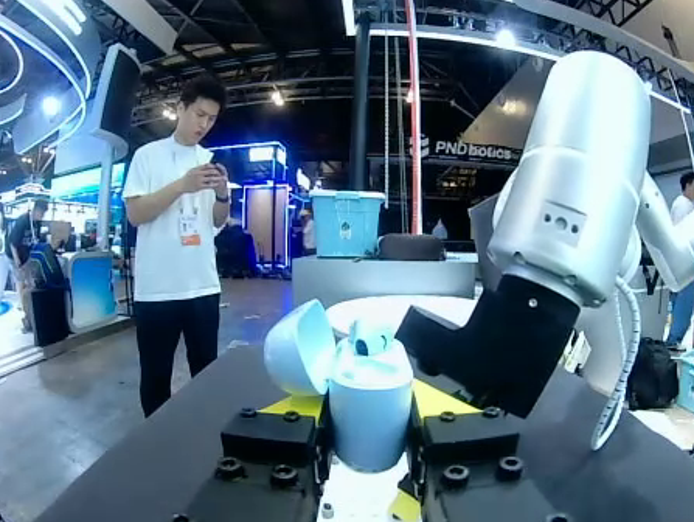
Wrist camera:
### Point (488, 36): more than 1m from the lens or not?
Yep

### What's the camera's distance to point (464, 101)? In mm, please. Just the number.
4880

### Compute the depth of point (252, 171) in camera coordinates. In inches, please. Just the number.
223.3

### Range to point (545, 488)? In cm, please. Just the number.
21.4

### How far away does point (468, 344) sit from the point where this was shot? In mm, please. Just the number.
186

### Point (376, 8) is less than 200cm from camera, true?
Nope

